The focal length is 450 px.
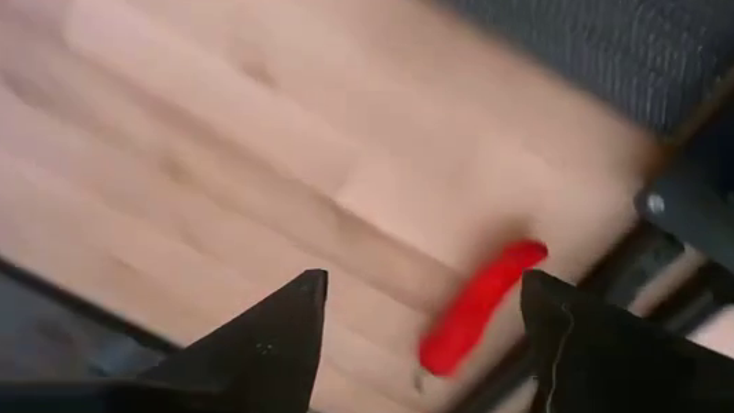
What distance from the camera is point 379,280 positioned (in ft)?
1.033

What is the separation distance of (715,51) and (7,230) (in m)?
0.483

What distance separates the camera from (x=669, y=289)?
0.271 metres

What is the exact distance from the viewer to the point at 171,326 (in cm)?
37.3

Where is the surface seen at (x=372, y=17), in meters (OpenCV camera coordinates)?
(0.003, -0.101, 0.238)

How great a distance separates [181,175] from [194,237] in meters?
0.048

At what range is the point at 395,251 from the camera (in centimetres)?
30.2

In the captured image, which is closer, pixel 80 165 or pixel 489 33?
pixel 489 33

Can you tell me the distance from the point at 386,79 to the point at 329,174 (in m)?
0.070

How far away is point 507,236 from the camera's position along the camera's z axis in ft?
0.925

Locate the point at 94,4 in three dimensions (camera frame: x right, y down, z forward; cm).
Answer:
(-15.6, -11.6, 26.2)

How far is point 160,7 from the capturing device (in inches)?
10.07

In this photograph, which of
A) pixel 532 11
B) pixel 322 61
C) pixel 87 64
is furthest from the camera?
pixel 87 64

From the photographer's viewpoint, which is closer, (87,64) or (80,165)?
(87,64)

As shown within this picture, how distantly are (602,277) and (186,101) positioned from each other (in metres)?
0.279

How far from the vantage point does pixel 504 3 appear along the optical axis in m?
0.223

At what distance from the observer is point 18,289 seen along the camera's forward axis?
1.253 feet

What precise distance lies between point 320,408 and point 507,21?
336mm

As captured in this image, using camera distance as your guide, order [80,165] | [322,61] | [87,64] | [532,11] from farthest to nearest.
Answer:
[80,165] > [87,64] > [322,61] > [532,11]

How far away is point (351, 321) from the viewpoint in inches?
13.26

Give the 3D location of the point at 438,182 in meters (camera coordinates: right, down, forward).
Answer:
(0.044, -0.015, 0.274)

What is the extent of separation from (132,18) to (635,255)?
32.2cm

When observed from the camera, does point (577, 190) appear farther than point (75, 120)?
No
